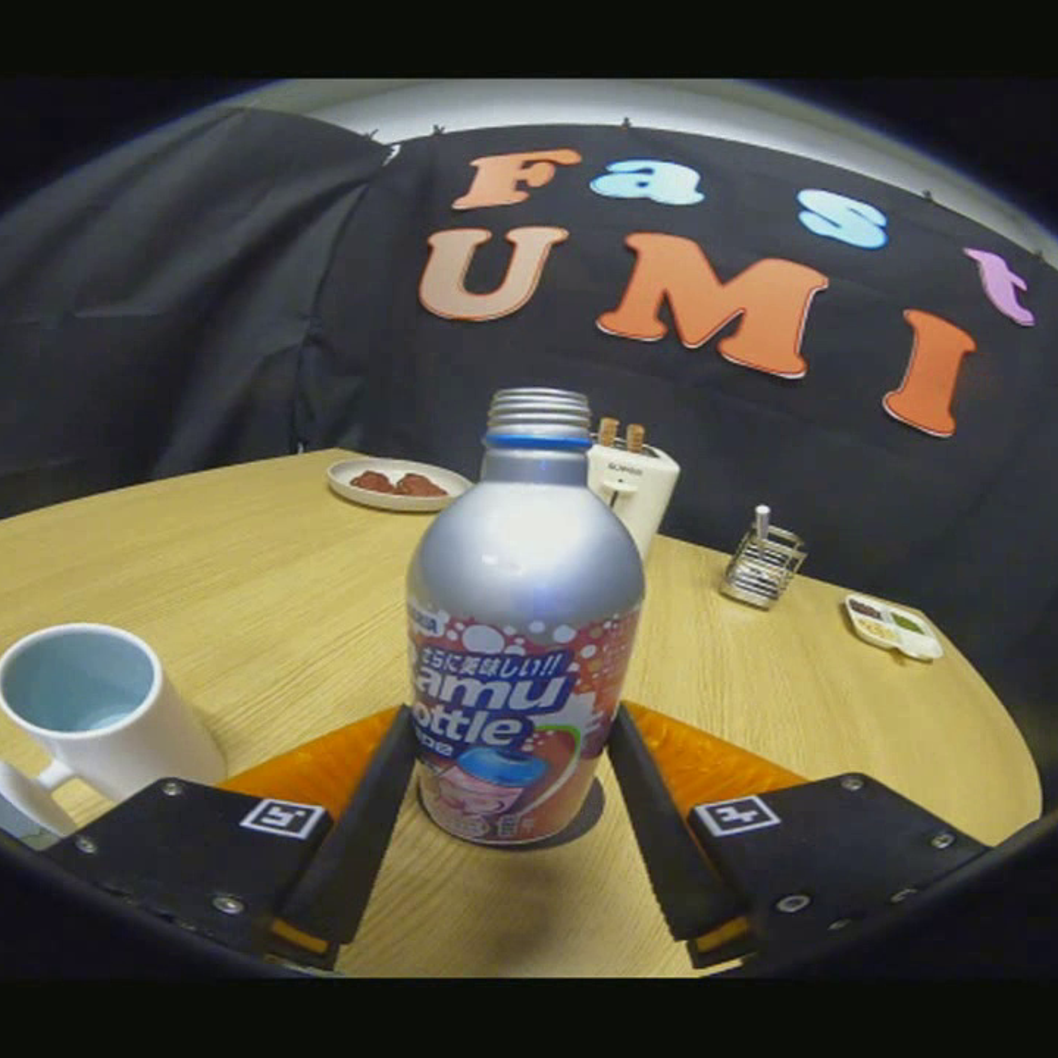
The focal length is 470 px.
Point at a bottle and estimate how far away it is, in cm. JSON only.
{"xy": [522, 647], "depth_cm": 10.8}
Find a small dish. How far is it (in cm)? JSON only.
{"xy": [894, 626], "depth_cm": 42.7}
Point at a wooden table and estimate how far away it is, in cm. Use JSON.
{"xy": [237, 573], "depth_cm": 36.8}
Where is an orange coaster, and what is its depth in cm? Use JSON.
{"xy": [723, 763], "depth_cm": 9.9}
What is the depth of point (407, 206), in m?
0.807
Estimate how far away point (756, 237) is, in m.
0.533
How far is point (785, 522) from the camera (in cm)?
65.1
